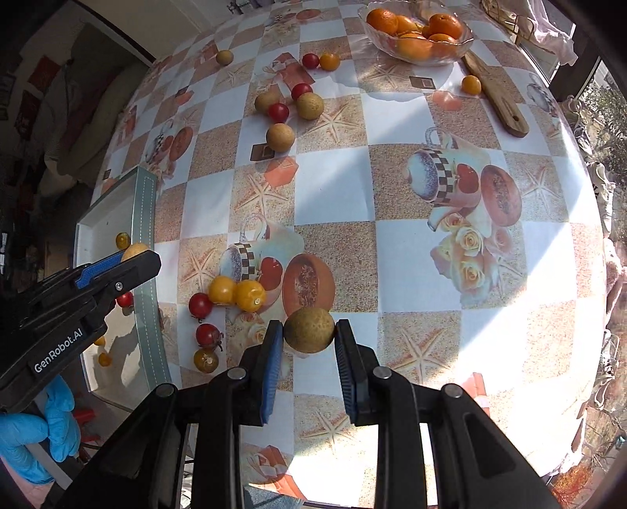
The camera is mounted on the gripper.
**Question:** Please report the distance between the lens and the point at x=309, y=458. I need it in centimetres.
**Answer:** Roughly 16.0 centimetres

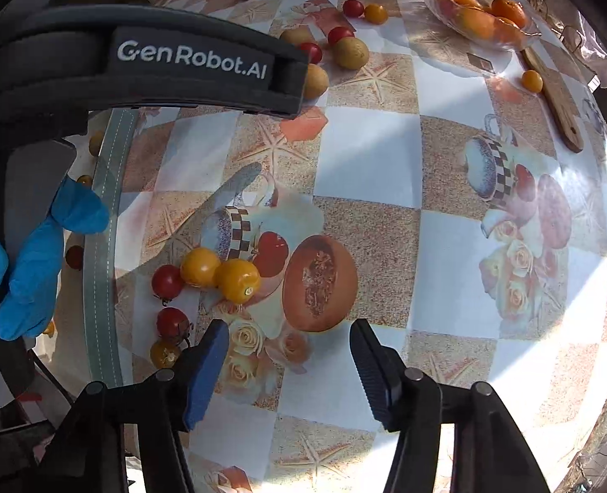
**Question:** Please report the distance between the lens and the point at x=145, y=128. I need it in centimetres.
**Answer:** Roughly 18.9 centimetres

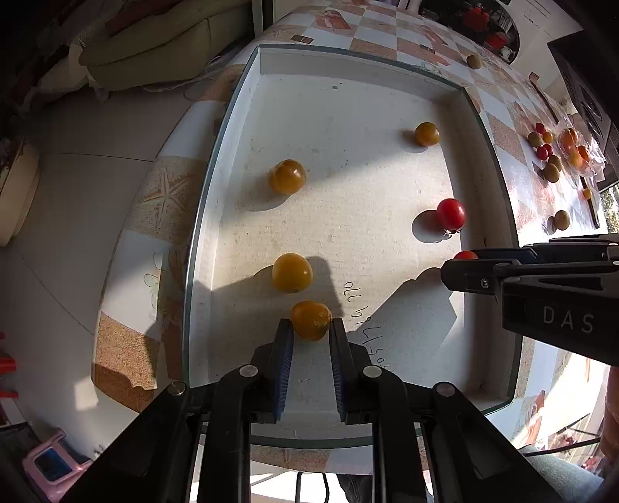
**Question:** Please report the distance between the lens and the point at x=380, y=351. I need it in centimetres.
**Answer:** Roughly 13.5 centimetres

